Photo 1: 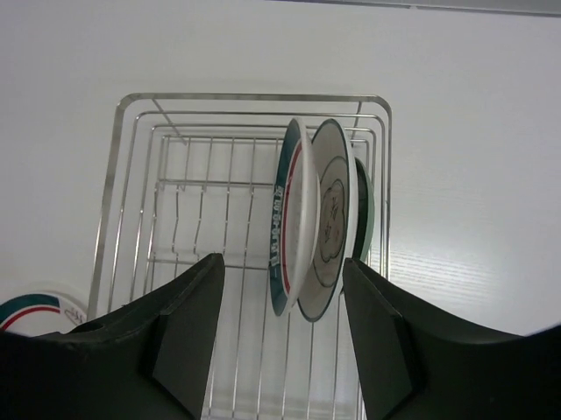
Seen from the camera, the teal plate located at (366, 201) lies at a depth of 12 inches.
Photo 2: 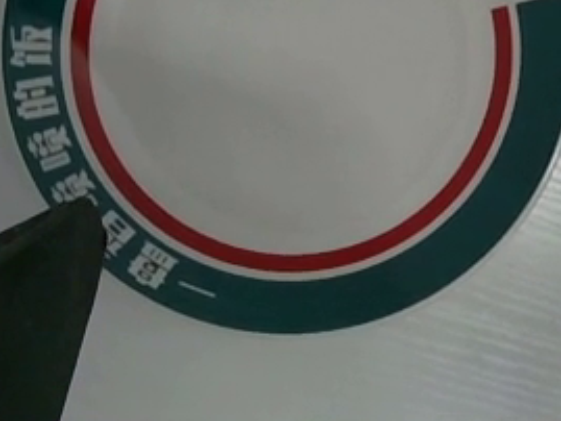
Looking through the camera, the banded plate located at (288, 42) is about 12 inches away.
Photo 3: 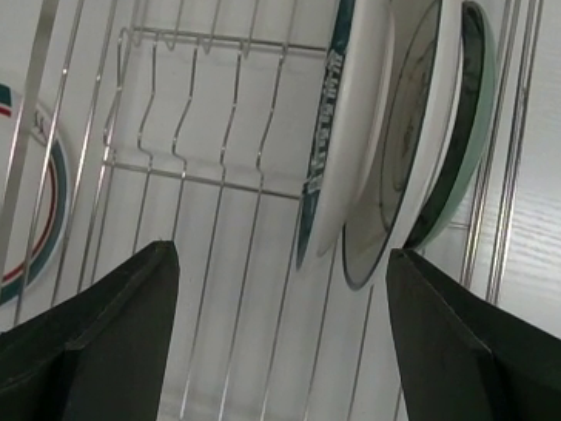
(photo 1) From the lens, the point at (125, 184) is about 19 inches away.
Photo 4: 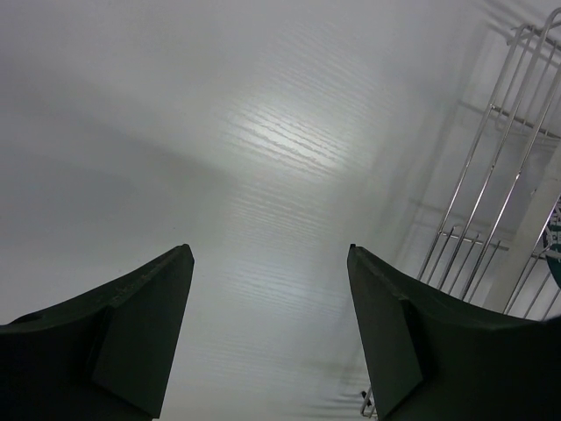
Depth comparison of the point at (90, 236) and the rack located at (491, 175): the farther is the rack located at (491, 175).
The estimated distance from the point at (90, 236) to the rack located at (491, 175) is 13 inches.
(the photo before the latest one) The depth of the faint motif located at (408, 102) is 10 inches.
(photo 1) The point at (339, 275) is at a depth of 10 inches.
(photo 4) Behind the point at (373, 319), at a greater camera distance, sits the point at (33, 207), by 4 inches.
